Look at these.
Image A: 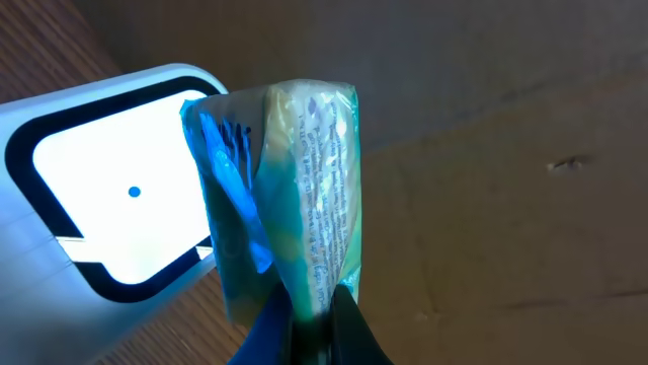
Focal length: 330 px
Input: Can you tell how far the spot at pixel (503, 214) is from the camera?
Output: I'd estimate 19.3 cm.
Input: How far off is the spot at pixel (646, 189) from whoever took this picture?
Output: Somewhere near 16.4 cm.
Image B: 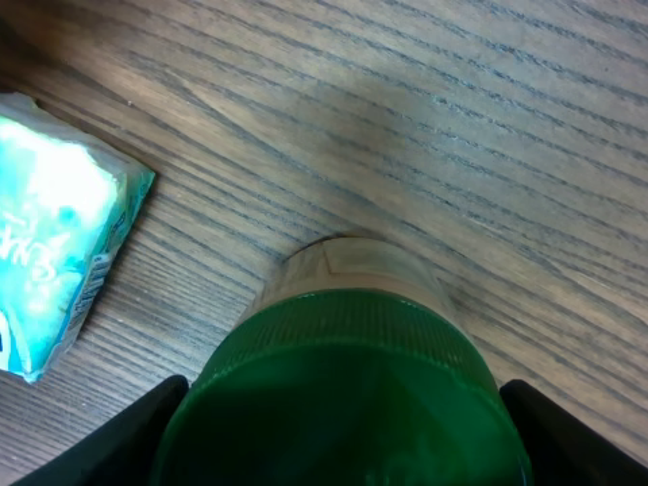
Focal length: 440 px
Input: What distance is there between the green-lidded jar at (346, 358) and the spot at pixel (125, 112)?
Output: Roughly 12.2 cm.
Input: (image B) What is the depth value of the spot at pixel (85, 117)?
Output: Roughly 15.0 cm from the viewpoint.
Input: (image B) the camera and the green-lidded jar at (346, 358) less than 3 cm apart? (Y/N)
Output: N
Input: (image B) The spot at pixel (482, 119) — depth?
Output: Maybe 13.8 cm.
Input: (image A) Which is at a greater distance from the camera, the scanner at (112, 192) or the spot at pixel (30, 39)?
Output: The spot at pixel (30, 39), it's more distant.
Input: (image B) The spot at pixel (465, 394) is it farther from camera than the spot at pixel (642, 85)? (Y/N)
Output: N
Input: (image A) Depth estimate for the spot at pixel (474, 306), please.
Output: Somewhere near 23.1 cm.
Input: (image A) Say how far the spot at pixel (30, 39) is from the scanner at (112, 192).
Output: Just about 12.9 cm.
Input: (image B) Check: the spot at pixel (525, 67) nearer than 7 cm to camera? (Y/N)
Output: N
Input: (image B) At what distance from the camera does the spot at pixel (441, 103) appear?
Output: Roughly 13.8 cm.
